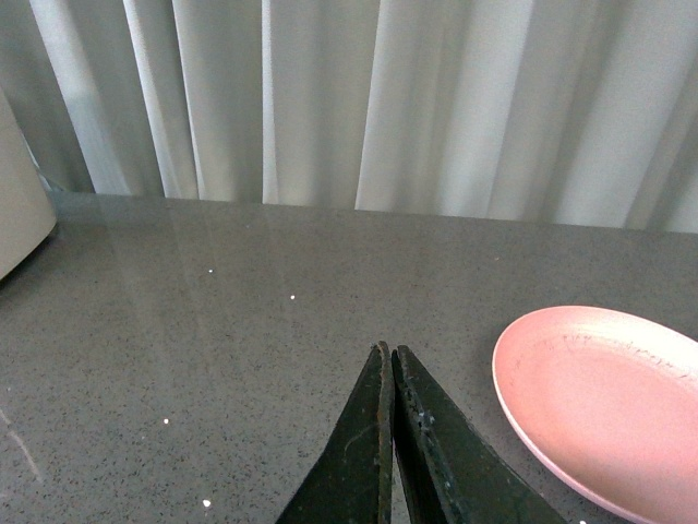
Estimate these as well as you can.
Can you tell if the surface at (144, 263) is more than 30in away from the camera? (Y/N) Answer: N
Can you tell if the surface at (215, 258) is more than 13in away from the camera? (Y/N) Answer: Y
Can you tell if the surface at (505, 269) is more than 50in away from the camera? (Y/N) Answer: N
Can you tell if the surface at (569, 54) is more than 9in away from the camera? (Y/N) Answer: Y
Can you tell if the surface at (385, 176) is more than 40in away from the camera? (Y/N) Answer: N
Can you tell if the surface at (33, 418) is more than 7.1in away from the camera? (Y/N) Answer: Y
